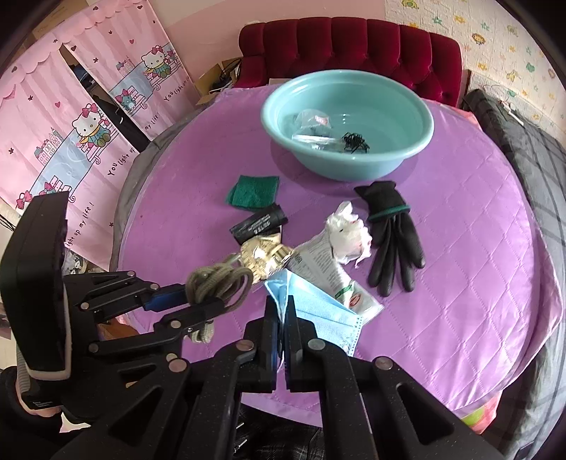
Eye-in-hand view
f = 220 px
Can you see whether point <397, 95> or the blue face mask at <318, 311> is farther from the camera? Ranking point <397, 95> and the blue face mask at <318, 311> by depth, the farther comes out as point <397, 95>.
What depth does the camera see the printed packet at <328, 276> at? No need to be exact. The range from the camera to the printed packet at <328, 276> is 24 centimetres.
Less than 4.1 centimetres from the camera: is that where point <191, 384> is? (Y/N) N
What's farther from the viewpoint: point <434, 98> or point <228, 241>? When point <434, 98> and point <228, 241> are compared by camera distance, the farther is point <434, 98>.
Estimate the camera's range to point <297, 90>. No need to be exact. From the lens, point <297, 90> is about 34 centimetres away.
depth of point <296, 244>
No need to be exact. From the viewpoint of this photo, point <296, 244> is 30 centimetres away.
